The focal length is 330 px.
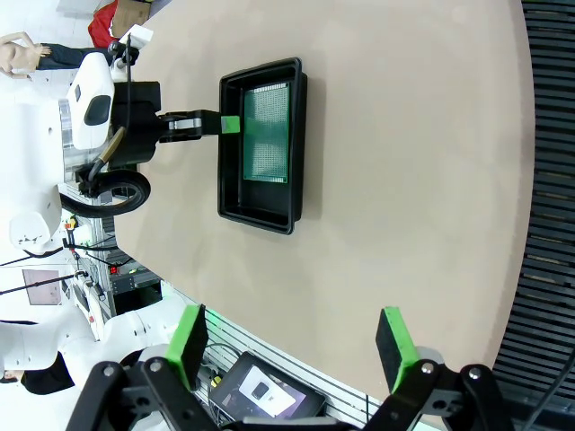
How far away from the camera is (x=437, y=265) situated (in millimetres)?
270

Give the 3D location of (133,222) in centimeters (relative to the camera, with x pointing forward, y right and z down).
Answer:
(74.4, -38.7, -0.7)

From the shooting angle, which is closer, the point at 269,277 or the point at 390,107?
the point at 390,107

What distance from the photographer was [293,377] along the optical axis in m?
0.639

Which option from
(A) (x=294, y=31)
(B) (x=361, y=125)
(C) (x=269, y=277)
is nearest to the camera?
(B) (x=361, y=125)

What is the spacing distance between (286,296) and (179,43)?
1.583 ft

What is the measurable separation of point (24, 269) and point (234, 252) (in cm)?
253.7

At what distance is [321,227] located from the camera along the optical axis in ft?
1.169

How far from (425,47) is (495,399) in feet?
0.920

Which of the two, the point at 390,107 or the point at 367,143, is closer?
the point at 390,107

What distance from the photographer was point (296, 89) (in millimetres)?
312

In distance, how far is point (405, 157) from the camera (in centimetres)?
27.8

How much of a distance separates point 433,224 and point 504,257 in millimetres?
72

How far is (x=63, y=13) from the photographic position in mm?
2294

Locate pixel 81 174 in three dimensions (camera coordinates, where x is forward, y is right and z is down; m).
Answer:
(0.264, -0.200, -0.049)

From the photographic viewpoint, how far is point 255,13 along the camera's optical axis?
36.9 cm

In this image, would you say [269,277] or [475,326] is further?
[269,277]

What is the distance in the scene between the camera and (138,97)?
29.0 cm

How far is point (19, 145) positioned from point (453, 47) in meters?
0.392

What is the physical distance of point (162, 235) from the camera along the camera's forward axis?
63.4 centimetres

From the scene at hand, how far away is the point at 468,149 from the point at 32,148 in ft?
1.251

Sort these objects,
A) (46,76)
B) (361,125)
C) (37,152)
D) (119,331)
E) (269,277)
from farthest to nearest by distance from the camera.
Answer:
(46,76) → (119,331) → (269,277) → (361,125) → (37,152)

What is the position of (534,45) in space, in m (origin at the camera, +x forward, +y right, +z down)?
(0.162, 0.187, -0.137)
